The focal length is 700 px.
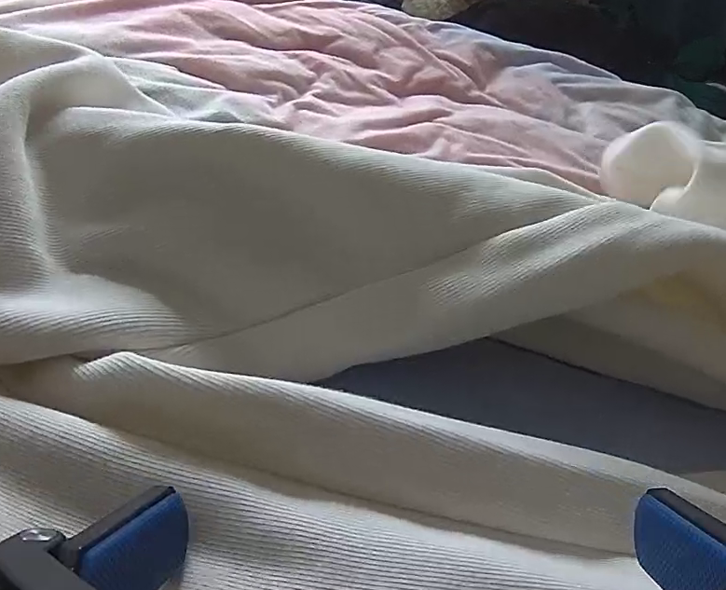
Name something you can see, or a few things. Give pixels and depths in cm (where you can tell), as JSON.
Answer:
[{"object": "pinched cuff", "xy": [650, 161]}, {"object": "cream ribbed garment", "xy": [54, 226], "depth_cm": 20.4}]

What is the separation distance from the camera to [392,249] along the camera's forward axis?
22.2 cm

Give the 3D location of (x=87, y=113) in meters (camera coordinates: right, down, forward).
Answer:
(-0.099, -0.065, 0.226)

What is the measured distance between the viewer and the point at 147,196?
0.709 ft

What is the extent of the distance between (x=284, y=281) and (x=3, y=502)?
11.0 cm

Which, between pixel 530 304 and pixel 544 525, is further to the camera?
pixel 530 304

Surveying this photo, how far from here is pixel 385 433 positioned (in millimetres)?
169

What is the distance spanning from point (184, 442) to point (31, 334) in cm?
5.3

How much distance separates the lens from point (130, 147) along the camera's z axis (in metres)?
0.219

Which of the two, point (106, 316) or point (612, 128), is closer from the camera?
point (106, 316)

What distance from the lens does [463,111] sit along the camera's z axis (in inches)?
18.69

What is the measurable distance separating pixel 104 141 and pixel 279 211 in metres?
0.066

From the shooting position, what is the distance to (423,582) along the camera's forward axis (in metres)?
0.145

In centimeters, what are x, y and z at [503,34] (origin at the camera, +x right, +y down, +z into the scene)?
(22.6, -43.1, 106.6)

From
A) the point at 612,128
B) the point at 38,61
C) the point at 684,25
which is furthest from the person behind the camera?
the point at 684,25

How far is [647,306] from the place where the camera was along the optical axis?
230mm

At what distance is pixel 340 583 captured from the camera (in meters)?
0.142

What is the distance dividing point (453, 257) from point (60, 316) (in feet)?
0.404
